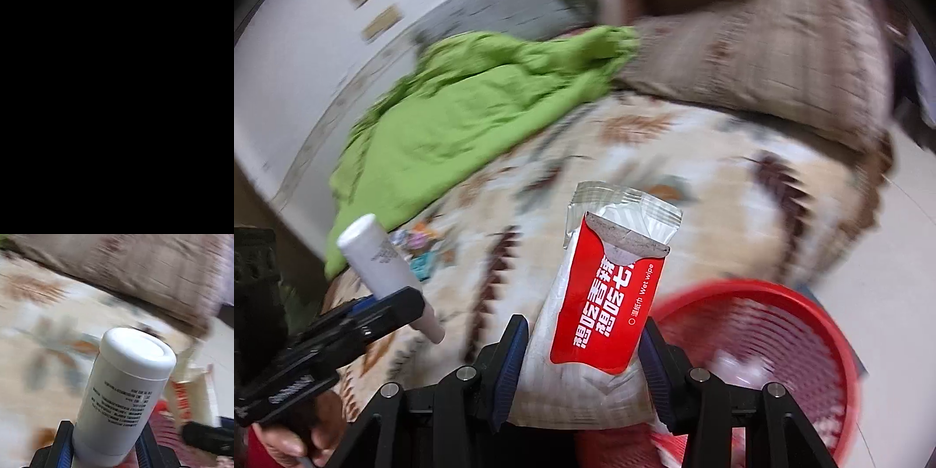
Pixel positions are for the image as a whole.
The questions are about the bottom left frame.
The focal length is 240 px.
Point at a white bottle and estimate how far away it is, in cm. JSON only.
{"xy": [123, 403], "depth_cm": 8.5}
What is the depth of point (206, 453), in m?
0.155
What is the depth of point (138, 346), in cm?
8.4
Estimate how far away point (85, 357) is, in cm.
35.2
